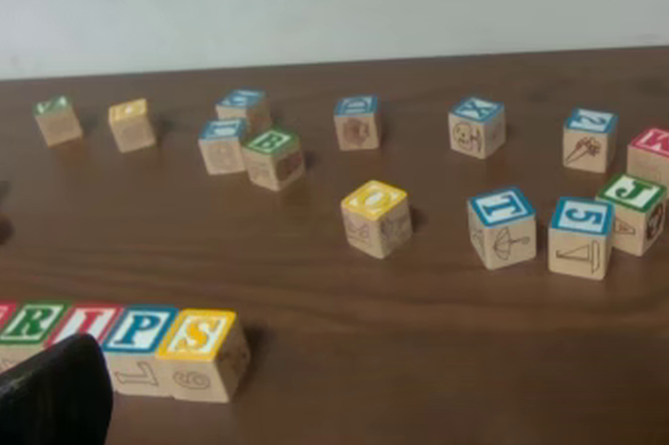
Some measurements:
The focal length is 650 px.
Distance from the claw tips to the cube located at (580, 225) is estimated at 25.6 cm.
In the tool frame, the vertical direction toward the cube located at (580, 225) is down.
